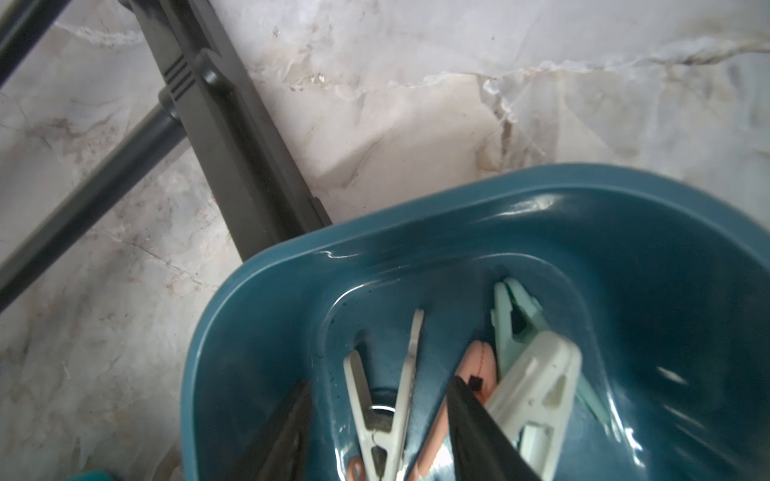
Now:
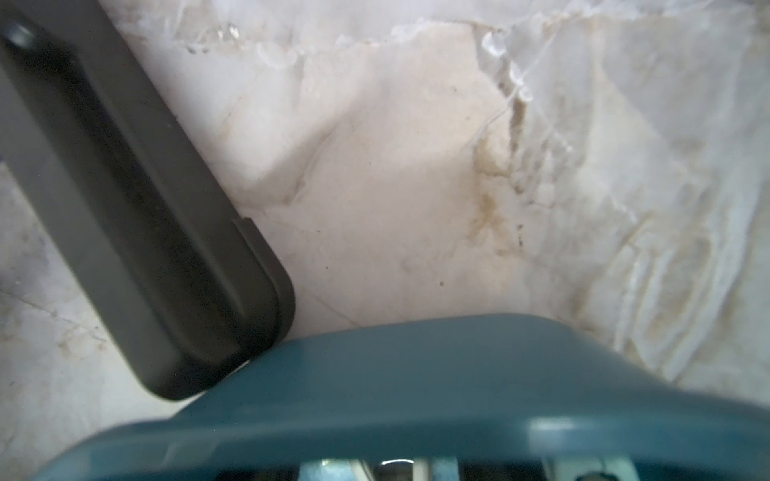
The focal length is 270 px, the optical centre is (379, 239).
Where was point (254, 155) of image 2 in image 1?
[325, 155]
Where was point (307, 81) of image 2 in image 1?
[366, 109]
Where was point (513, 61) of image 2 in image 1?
[503, 97]
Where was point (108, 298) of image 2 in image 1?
[240, 222]
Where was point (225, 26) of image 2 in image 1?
[316, 75]
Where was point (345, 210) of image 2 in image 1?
[384, 193]
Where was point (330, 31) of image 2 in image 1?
[384, 78]
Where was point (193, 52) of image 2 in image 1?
[293, 90]
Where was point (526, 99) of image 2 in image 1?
[512, 121]
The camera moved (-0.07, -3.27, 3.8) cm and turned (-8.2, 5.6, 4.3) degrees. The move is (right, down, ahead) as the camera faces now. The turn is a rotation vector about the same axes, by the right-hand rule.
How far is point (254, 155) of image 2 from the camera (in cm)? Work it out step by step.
Same point in image 1: (325, 155)
Lens distortion: small
With the camera's turn undone = (325, 155) rotated by (8.2, -5.6, -4.3) degrees = (285, 113)
Shift in y = 113 - 155 = -42 px
Pixels from centre = 113 - 239 = -126 px
Depth = (focal length * move down - pixels from centre * move ahead) / shift = (270 * (-3.27) - (-126) * 3.8) / (-42) = (-882.9 - (-478.8)) / (-42) = -404.1 / (-42) = 9.6 cm
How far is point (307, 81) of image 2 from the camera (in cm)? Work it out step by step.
Same point in image 1: (366, 109)
Lens distortion: small, but non-square pixels can throw off triangulation
Depth by eye ≈ 9.9 cm
